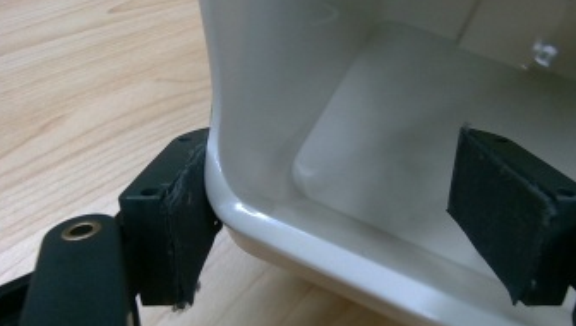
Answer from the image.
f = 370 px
how far away is the point at (436, 143) from the camera in this shot
Give it in cm. Roughly is fine.
It's 17 cm away.
So how far away from us is the point at (247, 301) in this picture in cm? Roughly is fine.
Close to 13 cm.
Depth ordering question: the point at (78, 88) in front of the point at (271, 277) relative to the camera? (Y/N)
N
Please tell me the depth of the point at (451, 30) as seen from the camera. Give it in cm. Roughly is fine.
21 cm.
Guess how far the point at (520, 155) is from the lens. Give it in cm. Roughly is fine.
I'd estimate 8 cm.
